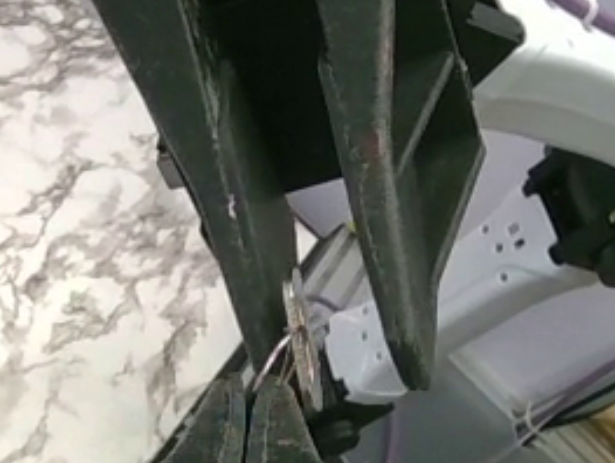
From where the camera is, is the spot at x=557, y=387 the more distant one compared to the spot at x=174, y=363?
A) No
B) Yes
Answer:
B
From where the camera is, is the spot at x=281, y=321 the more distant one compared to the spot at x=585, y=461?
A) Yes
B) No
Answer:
B
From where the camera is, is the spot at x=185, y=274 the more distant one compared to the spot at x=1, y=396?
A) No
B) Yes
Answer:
B
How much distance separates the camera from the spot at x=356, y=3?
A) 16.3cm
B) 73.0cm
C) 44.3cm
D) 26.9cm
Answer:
A
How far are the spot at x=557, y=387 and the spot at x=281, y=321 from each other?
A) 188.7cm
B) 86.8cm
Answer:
B
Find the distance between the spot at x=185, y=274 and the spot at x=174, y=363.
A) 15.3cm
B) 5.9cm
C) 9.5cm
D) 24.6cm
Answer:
C
